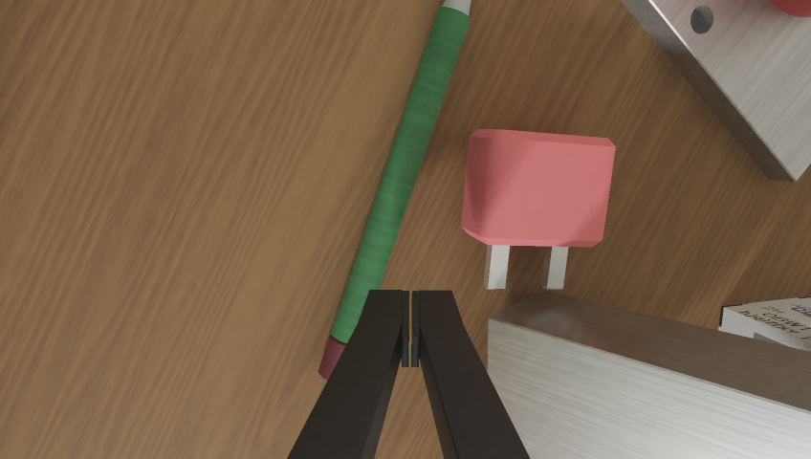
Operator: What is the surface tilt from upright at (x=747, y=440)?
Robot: 32 degrees
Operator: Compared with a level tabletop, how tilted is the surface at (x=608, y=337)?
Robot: 90 degrees
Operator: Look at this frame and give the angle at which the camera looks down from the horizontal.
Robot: 72 degrees
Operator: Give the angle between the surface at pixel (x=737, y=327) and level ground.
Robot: 90 degrees
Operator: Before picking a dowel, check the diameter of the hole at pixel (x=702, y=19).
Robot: 0.9 cm
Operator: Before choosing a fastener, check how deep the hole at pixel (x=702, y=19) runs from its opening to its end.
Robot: 0.6 cm
